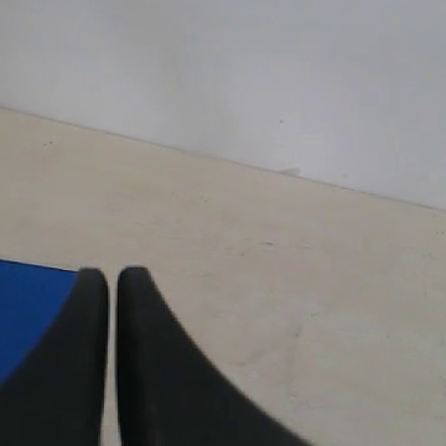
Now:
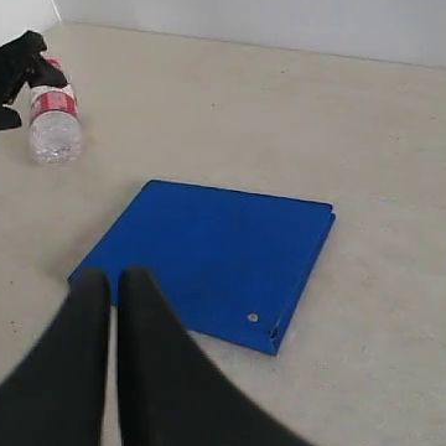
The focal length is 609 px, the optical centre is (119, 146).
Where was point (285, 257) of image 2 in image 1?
[34, 327]
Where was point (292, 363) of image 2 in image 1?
hidden
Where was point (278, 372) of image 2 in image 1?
out of view
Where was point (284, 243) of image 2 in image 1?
[34, 313]
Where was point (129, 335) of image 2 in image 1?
on the gripper
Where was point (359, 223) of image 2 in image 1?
hidden
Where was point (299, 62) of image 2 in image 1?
[66, 134]
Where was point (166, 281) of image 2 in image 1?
out of view
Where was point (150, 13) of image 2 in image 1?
out of view
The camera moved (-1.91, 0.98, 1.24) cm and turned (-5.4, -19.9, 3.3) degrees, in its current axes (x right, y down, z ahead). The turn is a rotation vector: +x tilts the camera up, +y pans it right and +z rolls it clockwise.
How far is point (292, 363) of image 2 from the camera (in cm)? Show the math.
Same point in image 1: hidden, so can't triangulate
Estimated depth ≈ 43.5 cm
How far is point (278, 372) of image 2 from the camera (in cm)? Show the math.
Same point in image 1: out of view, so can't triangulate
Estimated depth ≈ 43.3 cm
